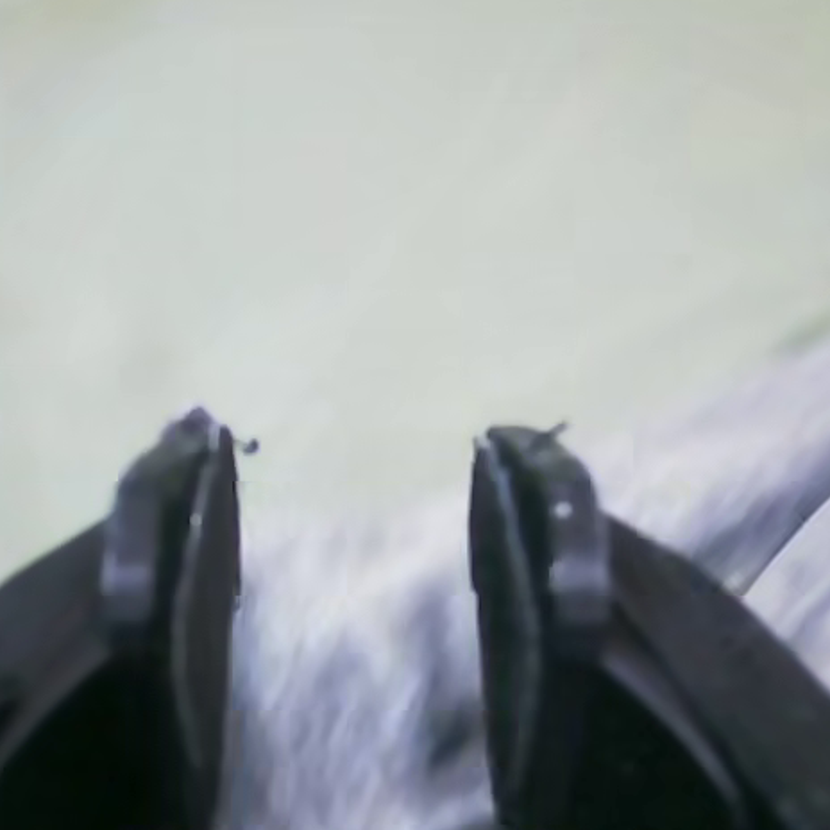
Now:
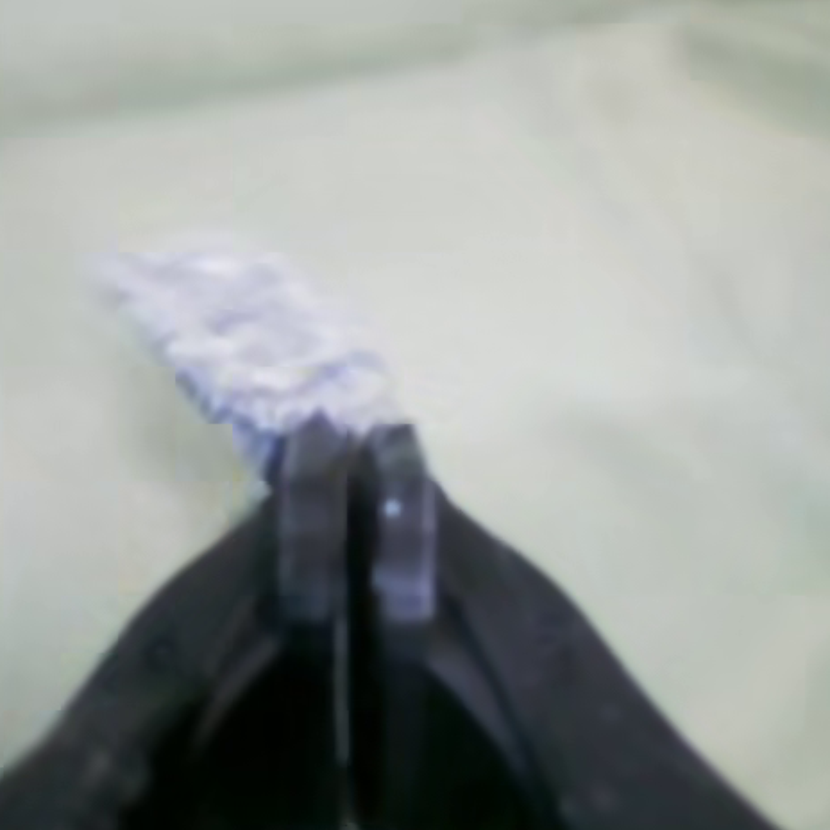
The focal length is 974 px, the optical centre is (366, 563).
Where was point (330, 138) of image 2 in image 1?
out of view
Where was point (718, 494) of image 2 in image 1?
out of view
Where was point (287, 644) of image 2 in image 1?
on the gripper
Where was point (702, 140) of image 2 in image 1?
out of view
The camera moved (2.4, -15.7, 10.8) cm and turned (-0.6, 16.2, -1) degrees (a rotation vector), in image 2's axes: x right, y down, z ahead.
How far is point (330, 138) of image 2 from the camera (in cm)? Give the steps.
In image 1: out of view, so can't triangulate
Depth by eye ≈ 23.3 cm
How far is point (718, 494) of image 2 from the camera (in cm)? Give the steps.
In image 1: out of view, so can't triangulate
Depth by eye ≈ 21.5 cm
